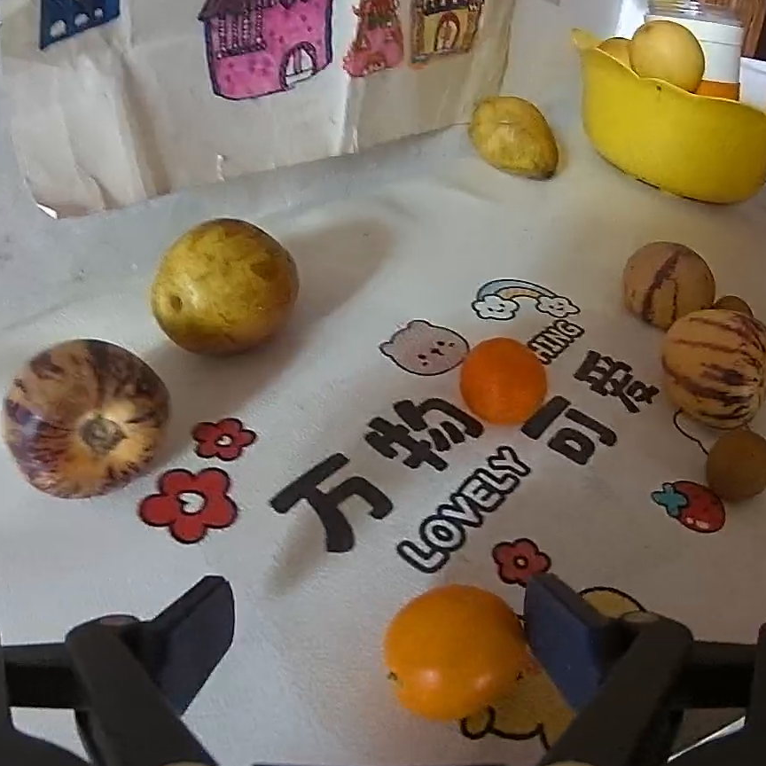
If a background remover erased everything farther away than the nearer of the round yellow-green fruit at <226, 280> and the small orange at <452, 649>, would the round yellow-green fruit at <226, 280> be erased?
yes

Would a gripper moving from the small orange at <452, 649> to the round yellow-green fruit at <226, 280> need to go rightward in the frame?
no

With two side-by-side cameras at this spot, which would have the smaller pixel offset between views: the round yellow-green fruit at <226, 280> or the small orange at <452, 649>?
the round yellow-green fruit

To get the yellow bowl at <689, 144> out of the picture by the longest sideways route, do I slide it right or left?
left

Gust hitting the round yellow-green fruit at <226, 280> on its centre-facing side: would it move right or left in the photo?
left

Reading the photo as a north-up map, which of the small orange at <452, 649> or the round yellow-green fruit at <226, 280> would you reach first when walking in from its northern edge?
the round yellow-green fruit

